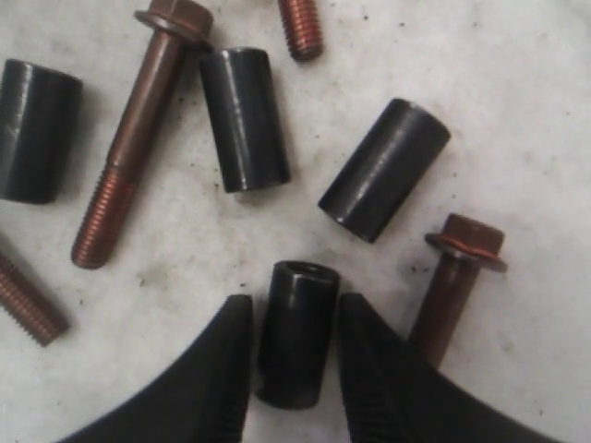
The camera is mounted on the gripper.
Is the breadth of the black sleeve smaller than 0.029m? Yep
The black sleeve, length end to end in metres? It comes to about 0.036m.
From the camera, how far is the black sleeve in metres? About 0.110m.
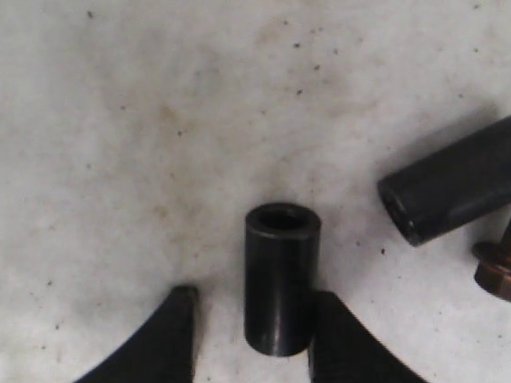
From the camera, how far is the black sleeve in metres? About 0.097m.
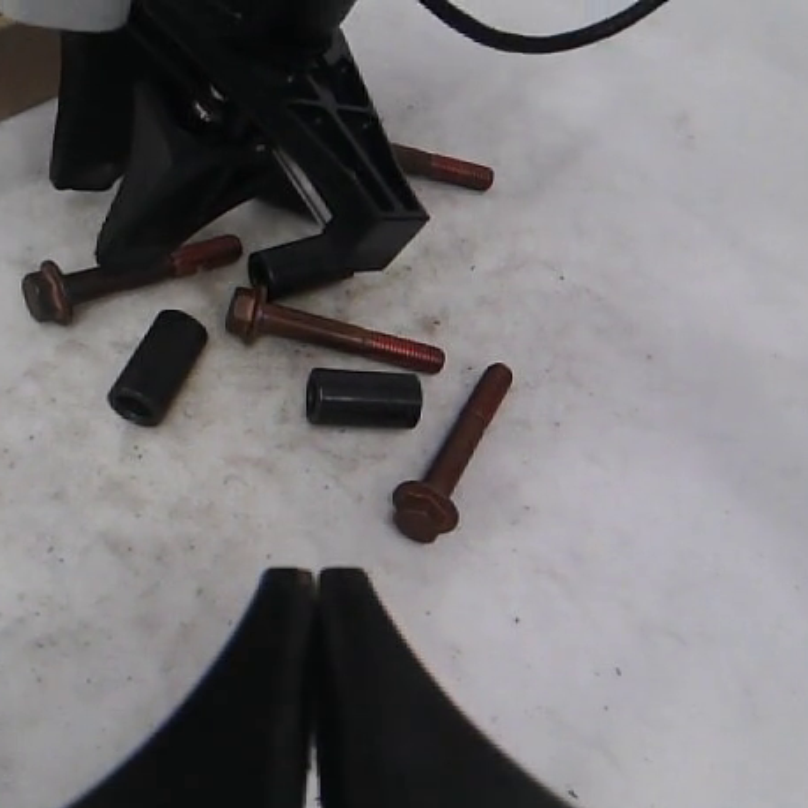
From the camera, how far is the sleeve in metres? About 0.267m.
